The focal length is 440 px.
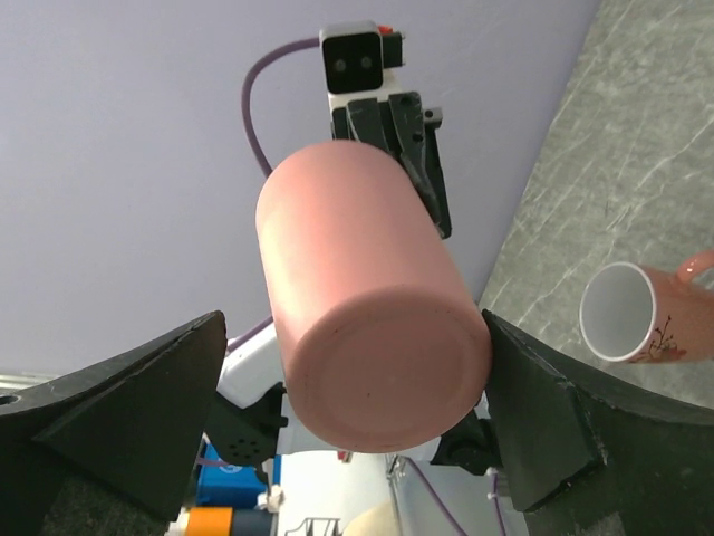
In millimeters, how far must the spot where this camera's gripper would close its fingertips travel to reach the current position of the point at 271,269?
32

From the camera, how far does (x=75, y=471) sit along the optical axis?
0.240ft

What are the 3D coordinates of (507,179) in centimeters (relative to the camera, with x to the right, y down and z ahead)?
(23.5, -14.3, 72.5)

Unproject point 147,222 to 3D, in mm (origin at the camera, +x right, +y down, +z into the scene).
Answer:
(-351, -69, 703)

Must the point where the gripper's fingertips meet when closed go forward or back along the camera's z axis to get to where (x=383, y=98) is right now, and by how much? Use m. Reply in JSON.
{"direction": "forward", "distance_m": 0.168}

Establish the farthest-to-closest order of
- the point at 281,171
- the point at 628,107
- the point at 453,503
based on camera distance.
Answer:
the point at 453,503 → the point at 628,107 → the point at 281,171

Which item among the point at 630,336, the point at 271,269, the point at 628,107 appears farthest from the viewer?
the point at 628,107

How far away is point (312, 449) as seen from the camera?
1.698 ft

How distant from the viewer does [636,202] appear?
0.483m

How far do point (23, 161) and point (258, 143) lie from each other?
0.347 meters

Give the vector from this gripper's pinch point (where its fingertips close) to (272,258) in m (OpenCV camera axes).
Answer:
(-0.027, -0.021, 0.005)

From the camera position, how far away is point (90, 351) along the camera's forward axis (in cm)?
80.7

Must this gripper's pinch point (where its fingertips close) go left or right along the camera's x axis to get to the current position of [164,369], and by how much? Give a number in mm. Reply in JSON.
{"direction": "left", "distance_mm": 43}

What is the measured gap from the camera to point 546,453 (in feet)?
0.296

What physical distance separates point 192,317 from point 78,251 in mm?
212

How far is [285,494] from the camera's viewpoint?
2577 mm

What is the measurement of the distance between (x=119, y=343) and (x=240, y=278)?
0.268 metres

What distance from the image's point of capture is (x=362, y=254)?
12.6 cm

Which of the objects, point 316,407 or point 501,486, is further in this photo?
point 501,486

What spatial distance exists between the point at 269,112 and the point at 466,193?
34.0 centimetres

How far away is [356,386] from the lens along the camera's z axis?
120mm

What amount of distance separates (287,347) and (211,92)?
60.5cm

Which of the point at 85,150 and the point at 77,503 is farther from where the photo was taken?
the point at 85,150

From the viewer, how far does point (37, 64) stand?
0.585 meters

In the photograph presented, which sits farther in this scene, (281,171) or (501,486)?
(501,486)

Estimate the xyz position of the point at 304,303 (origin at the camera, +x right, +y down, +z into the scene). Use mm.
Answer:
(-17, 10, 121)

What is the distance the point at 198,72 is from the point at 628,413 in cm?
67.7
